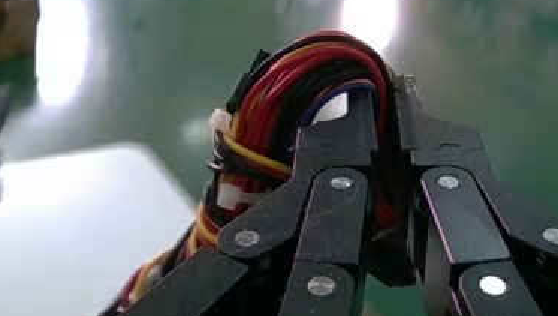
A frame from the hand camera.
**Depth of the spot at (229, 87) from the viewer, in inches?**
138.0 inches

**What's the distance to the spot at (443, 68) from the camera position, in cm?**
429.7 centimeters

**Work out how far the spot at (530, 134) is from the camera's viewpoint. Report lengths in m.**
3.660 meters

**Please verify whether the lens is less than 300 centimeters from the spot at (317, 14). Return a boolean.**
false

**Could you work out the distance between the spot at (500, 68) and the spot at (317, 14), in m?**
1.378 meters

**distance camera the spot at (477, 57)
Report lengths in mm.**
4562 millimeters

